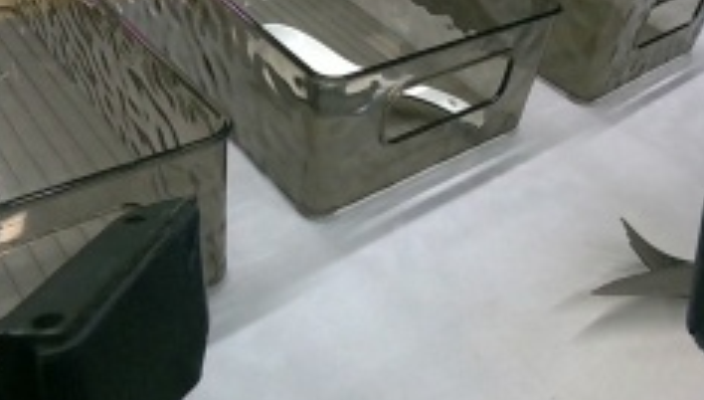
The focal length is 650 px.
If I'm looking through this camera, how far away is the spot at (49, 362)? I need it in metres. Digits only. 0.062
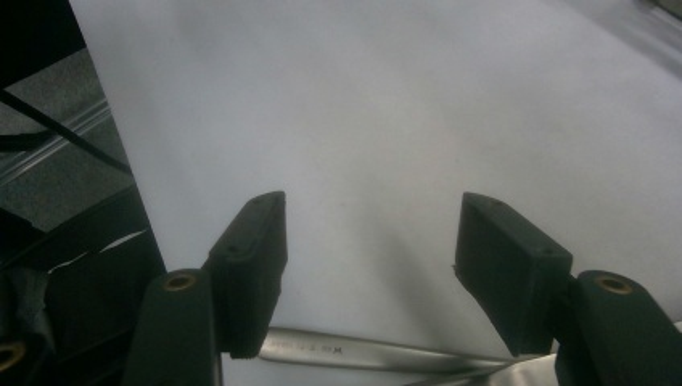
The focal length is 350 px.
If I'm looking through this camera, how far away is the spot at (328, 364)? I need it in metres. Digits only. 0.136
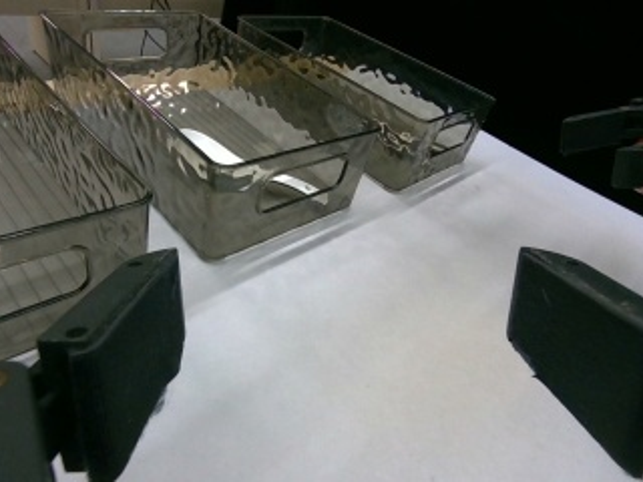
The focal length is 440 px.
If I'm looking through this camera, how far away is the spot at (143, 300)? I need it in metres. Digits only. 0.078
